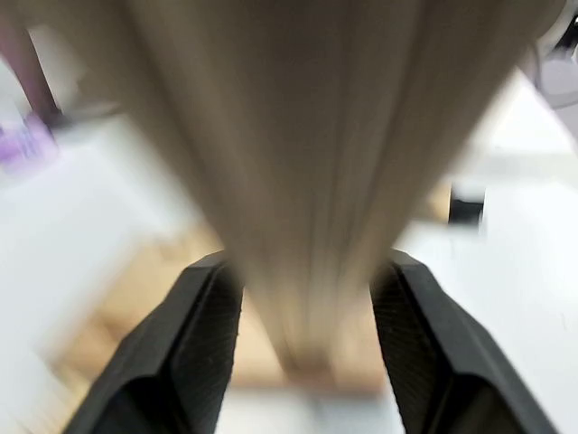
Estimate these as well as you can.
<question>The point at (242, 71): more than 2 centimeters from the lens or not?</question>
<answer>Yes.</answer>
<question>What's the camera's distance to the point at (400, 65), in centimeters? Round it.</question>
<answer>4 centimeters.</answer>
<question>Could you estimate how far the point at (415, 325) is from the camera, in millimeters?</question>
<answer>61 millimeters.</answer>
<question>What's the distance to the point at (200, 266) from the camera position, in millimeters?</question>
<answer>74 millimeters.</answer>
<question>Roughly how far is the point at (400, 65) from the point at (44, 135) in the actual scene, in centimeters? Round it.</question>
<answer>80 centimeters.</answer>
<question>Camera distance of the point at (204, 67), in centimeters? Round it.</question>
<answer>4 centimeters.</answer>
